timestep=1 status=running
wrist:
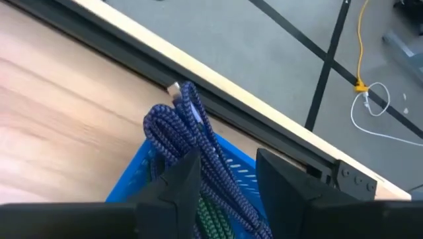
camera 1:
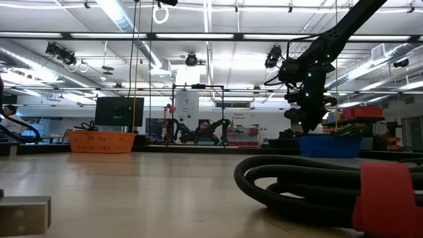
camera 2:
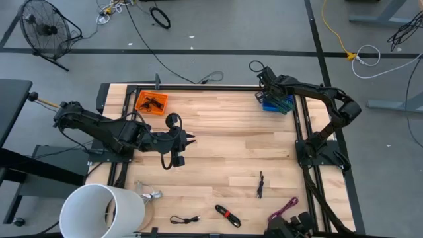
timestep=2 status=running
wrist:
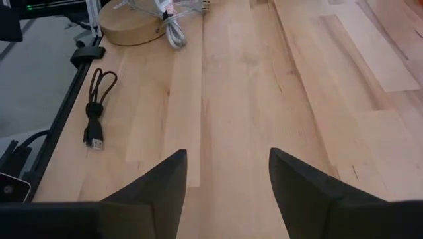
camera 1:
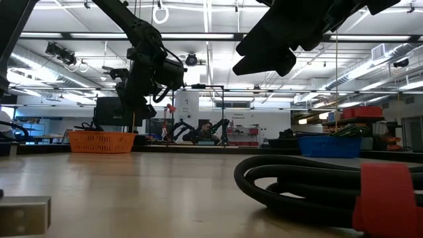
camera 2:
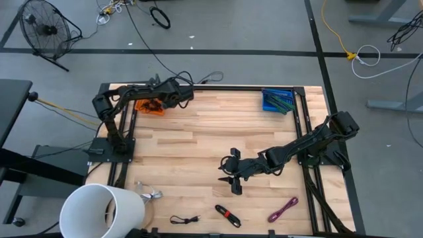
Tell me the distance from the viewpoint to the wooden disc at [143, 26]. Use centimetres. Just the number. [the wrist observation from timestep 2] 36.1
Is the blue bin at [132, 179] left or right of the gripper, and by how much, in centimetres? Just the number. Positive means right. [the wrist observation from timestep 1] -5.3
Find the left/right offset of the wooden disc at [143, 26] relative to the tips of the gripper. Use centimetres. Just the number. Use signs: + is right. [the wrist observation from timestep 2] -12.2
